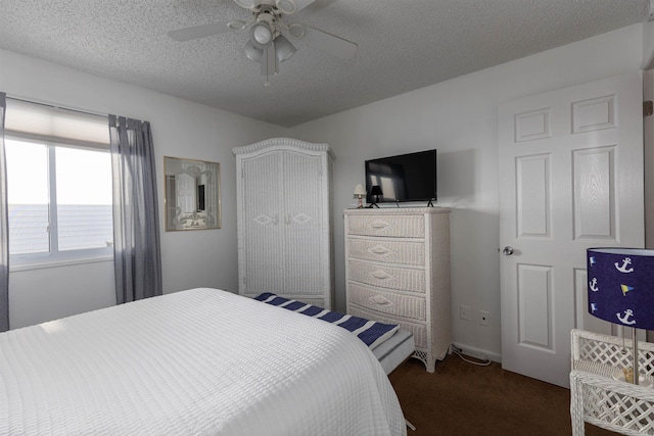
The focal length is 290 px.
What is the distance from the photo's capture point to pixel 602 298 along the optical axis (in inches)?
44.6

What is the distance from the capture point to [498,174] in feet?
7.90

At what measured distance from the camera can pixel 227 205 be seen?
3463 mm

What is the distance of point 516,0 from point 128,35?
2.41m

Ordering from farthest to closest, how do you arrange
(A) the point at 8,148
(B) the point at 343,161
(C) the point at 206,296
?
(B) the point at 343,161, (A) the point at 8,148, (C) the point at 206,296

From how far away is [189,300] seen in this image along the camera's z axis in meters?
1.73

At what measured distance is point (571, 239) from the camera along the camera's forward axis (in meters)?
2.02

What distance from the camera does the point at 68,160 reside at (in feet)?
7.96

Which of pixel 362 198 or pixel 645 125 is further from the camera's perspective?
pixel 362 198

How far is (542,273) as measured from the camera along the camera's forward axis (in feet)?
7.00

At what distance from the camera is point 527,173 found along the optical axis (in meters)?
2.19

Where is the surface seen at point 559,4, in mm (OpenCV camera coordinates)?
(1352, -1242, 1707)

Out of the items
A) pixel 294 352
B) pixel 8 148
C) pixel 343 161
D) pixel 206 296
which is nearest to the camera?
pixel 294 352

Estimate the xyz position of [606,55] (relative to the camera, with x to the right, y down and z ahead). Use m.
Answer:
(1.91, -1.11, 2.00)

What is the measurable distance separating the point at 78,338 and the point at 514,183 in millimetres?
2809

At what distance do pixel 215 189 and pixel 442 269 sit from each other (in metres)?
2.54

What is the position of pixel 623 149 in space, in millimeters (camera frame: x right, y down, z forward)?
(1853, -427, 1832)

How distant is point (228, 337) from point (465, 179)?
7.58 ft

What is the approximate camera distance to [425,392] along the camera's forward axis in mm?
2068

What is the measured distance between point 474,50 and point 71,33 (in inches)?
109

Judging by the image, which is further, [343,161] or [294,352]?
[343,161]

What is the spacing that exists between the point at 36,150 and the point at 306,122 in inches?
104

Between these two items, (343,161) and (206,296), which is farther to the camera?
(343,161)
